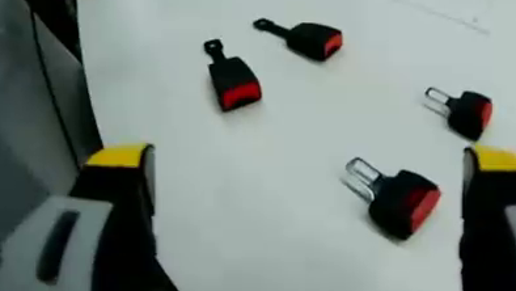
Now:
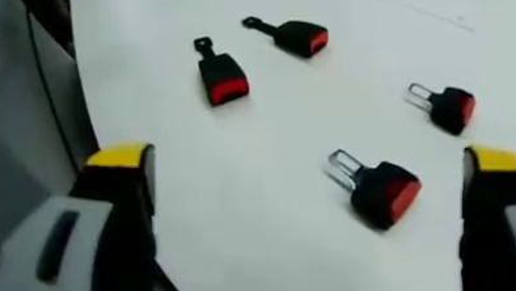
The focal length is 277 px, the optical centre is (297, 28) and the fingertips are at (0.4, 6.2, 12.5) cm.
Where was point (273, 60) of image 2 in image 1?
[285, 64]
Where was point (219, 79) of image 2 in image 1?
[230, 83]
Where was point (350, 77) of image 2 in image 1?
[365, 81]
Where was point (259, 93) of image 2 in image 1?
[272, 98]
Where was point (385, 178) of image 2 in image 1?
[405, 188]
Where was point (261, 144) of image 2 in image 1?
[274, 151]
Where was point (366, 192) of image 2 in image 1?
[385, 201]
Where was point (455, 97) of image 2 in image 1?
[472, 102]
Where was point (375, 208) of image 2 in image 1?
[394, 217]
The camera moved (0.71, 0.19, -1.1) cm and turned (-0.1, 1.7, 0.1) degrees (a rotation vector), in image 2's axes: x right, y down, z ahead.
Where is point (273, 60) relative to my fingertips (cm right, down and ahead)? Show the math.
In image 1: (285, 64)
Lens distortion: small
Corrected for the turn = (285, 64) rotated by (0.1, -1.7, -0.1) degrees = (277, 64)
Disparity in x = 277 - 273 = 4 px, too small to triangulate
Estimated depth ≈ 38.5 cm
Right of the camera ≈ -3.5 cm
Down from the camera ≈ 4.5 cm
From the fingertips = (right, down, depth) - fingertips = (-3.5, 4.5, 38.5) - (0.4, 6.2, 12.5) = (-3.9, -1.7, 26.0) cm
Would closing now pinch that exact spot? no
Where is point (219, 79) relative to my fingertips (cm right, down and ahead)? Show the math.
In image 1: (230, 83)
Lens distortion: small
Corrected for the turn = (230, 83) rotated by (0.1, -1.7, -0.1) degrees = (221, 83)
Disparity in y = 83 - 79 = 4 px, too small to triangulate
Estimated depth ≈ 30.5 cm
Right of the camera ≈ -9.0 cm
Down from the camera ≈ 5.8 cm
From the fingertips = (right, down, depth) - fingertips = (-9.0, 5.8, 30.5) - (0.4, 6.2, 12.5) = (-9.4, -0.4, 18.0) cm
Would closing now pinch that exact spot? no
